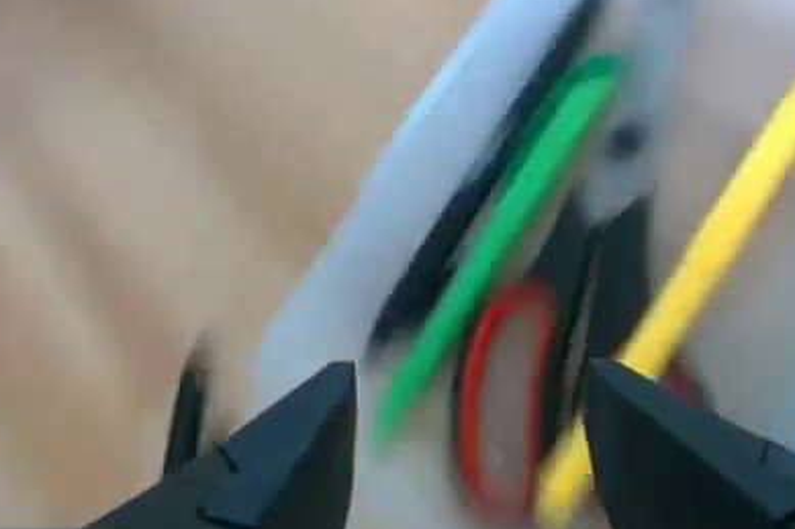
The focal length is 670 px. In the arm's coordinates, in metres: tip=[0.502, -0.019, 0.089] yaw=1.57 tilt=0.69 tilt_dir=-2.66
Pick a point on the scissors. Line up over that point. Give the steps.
Scissors: at (554, 323)
Where the gripper would land: (570, 419)
Offset right in the picture ≈ -0.003 m
Offset up in the picture ≈ 0.028 m
Picture right, in the arm's axes = (cos(yaw), sin(yaw)) = (cos(1.57), sin(1.57)) = (0.001, 1.000)
Picture up, in the arm's axes = (-sin(yaw), cos(yaw)) = (-1.000, 0.001)
Move = offset right · picture right + offset up · picture up = -0.003 · (0.001, 1.000) + 0.028 · (-1.000, 0.001) = (-0.028, -0.003) m
Goal = tip + move = (0.502, -0.019) + (-0.028, -0.003) = (0.474, -0.022) m
Length of the move = √((-0.028)² + (-0.003)²) = 0.028 m
Lined up before the move (within 0.02 m)? 0.028 ≥ 0.02, so no
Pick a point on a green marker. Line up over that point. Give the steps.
Green marker: at (581, 94)
Where the gripper would land: (570, 419)
Offset right in the picture ≈ 0.010 m
Offset up in the picture ≈ 0.096 m
Picture right, in the arm's axes = (cos(yaw), sin(yaw)) = (cos(1.57), sin(1.57)) = (0.001, 1.000)
Picture up, in the arm's axes = (-sin(yaw), cos(yaw)) = (-1.000, 0.001)
Move = offset right · picture right + offset up · picture up = 0.010 · (0.001, 1.000) + 0.096 · (-1.000, 0.001) = (-0.096, 0.010) m
Goal = tip + move = (0.502, -0.019) + (-0.096, 0.010) = (0.406, -0.009) m
Length of the move = √((-0.096)² + 0.010²) = 0.097 m
Lined up before the move (within 0.02 m)? 0.097 ≥ 0.02, so no
